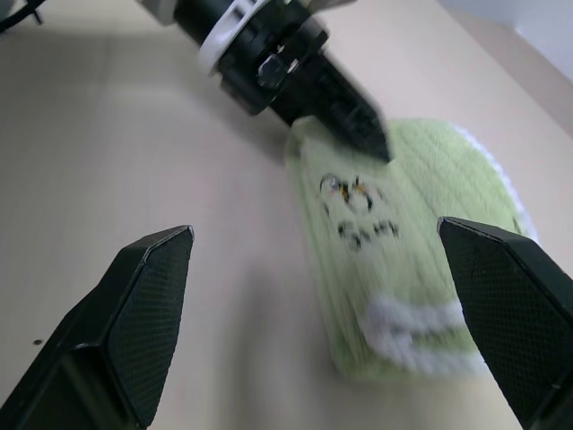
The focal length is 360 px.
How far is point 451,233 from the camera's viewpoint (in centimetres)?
9.7

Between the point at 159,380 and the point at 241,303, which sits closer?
the point at 159,380

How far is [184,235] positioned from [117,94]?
0.514 ft

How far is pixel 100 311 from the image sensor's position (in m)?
0.060

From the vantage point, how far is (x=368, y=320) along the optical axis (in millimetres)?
155

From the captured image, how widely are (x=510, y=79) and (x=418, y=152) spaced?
35.8 cm

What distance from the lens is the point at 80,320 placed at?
5.9cm

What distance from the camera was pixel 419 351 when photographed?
14.8 cm

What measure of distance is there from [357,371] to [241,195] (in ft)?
0.335

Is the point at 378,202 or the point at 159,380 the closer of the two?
the point at 159,380

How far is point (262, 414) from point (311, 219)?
0.096 m

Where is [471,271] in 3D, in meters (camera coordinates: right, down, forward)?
(0.045, 0.014, 0.087)

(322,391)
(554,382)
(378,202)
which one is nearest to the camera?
(554,382)

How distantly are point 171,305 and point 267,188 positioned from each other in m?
0.121

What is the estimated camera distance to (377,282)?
0.165 meters

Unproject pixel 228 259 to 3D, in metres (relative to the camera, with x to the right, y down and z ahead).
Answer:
(-0.027, 0.021, 0.164)

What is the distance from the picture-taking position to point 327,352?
15.0 cm

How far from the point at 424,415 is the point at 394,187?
115mm

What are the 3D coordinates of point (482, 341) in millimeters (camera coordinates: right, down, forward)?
(45, 29, 82)

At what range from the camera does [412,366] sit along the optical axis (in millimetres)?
146

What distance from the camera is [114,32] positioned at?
0.805 ft

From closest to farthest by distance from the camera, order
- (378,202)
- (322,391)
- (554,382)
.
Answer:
(554,382) < (322,391) < (378,202)

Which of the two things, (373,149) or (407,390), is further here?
(373,149)
